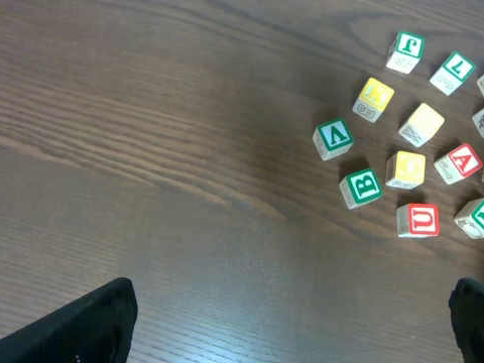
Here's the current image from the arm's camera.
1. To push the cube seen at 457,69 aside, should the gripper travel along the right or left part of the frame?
right
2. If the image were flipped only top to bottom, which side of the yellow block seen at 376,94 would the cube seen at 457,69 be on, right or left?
right
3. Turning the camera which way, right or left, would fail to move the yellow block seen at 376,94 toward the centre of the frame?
left
